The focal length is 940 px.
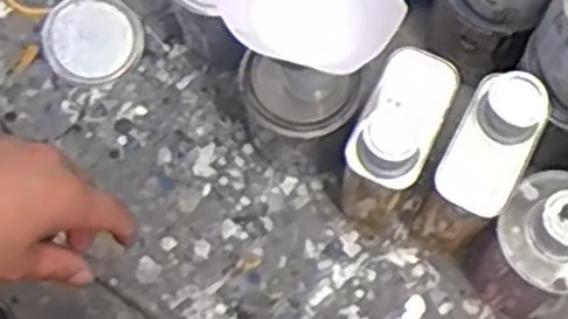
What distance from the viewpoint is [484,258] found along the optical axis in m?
0.873

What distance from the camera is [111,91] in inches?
38.25

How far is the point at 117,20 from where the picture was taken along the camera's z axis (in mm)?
987

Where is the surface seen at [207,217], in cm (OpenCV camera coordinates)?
(-7.5, 5.7, 92.7)

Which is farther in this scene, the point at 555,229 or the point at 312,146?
the point at 312,146

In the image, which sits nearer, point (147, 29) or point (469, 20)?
point (469, 20)

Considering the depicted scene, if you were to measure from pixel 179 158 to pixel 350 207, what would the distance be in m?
0.179

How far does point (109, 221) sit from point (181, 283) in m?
0.362

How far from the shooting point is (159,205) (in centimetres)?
93.2

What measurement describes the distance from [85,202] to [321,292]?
0.410 m

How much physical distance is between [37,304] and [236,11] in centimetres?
37.3

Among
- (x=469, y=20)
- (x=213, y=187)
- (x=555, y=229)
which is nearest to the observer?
(x=555, y=229)

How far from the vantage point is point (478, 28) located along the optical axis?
83.7cm

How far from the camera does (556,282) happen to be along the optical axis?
0.751 meters

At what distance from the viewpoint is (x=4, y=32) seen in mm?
994

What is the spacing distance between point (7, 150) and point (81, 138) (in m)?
0.447

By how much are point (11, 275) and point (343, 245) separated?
0.444 meters

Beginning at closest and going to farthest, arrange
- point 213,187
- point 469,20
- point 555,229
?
point 555,229
point 469,20
point 213,187

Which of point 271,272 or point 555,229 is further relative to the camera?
point 271,272

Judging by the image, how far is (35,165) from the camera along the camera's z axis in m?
0.518

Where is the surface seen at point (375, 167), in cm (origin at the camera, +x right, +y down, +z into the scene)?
(7.3, 0.6, 74.5)

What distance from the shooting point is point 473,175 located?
0.745m

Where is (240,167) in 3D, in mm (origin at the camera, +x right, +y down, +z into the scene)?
(-43, 8, 940)
